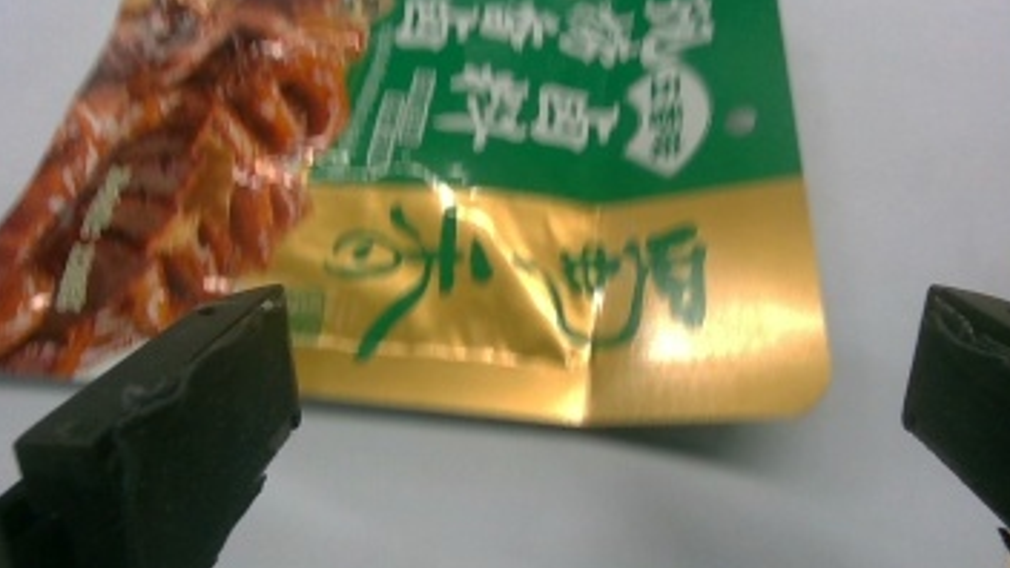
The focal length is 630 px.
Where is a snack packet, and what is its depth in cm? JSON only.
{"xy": [512, 185], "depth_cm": 17.0}
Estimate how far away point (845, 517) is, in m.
0.140
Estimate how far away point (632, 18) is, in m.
0.199
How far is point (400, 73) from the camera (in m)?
0.193
